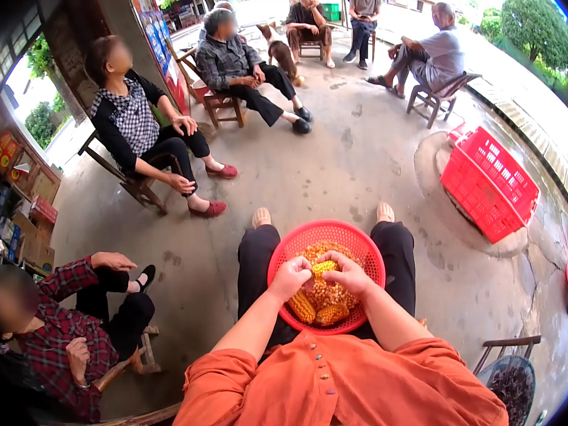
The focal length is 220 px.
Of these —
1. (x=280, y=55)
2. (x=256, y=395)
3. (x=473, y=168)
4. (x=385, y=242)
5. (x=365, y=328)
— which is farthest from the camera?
(x=280, y=55)

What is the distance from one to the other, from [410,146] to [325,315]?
1.411 m

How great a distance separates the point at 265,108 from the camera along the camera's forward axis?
131.8 cm

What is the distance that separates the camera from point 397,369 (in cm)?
23.1

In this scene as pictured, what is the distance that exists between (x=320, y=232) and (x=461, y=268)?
3.033 feet

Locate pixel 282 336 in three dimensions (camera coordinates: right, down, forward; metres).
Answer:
(-0.006, 0.292, 0.460)

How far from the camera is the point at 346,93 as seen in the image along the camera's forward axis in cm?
179.1

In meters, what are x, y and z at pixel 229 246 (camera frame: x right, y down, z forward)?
(-0.280, 0.173, 1.100)

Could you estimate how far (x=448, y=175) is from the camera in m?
1.026

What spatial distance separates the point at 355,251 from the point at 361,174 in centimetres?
76.7

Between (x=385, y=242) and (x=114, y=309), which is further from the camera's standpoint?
(x=114, y=309)

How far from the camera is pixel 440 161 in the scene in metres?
1.203

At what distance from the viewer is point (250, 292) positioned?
524 mm

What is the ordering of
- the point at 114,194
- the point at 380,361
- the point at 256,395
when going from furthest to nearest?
the point at 114,194, the point at 380,361, the point at 256,395

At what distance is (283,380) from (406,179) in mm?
1289

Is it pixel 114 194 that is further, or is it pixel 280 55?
pixel 280 55

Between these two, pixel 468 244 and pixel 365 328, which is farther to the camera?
pixel 468 244

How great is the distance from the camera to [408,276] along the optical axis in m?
0.490

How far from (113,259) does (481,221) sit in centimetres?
186.3

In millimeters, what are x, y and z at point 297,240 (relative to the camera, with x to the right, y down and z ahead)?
(40, 81, 650)

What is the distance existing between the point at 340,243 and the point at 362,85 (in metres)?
1.997

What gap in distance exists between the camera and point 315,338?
0.406m

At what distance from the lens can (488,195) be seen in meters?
0.789
